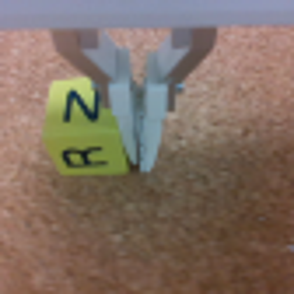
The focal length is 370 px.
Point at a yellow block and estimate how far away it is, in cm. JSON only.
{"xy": [82, 138], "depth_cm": 15.4}
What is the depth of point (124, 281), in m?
0.153
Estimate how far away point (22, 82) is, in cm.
23.1
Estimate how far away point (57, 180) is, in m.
0.186
